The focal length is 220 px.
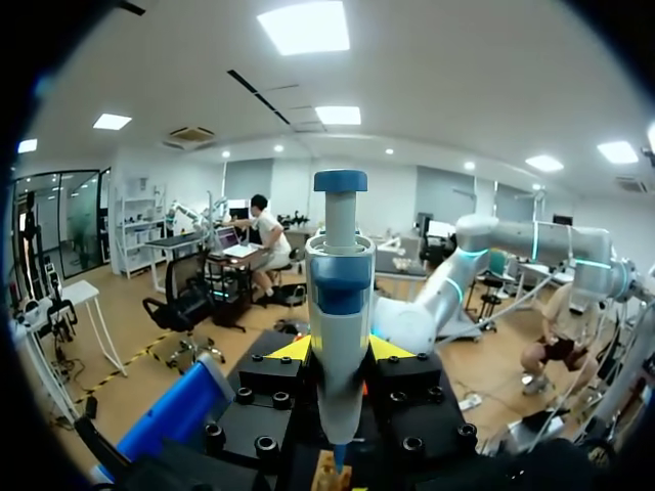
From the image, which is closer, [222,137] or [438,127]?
[438,127]

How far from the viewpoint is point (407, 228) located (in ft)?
17.119

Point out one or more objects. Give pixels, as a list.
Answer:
- pipette (338, 297)

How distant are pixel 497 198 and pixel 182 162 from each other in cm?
826.3

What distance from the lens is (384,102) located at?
2.175 meters

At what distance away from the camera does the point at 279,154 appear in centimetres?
493.3

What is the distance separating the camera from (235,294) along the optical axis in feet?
8.237

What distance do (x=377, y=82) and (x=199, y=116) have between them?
99.65 inches

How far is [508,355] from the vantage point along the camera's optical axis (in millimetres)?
1617

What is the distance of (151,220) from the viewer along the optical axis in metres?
3.308

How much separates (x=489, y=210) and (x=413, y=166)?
2483 mm

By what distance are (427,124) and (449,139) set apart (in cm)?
68.7

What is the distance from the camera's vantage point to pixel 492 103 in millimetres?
1477

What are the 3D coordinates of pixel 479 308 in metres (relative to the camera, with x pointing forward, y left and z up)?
(2.779, -2.192, -0.820)

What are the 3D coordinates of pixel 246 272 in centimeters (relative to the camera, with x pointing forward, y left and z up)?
(258.4, 115.9, -21.8)

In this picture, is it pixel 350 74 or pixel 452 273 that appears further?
pixel 350 74

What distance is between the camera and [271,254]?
256.5 cm

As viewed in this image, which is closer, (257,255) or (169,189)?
(257,255)
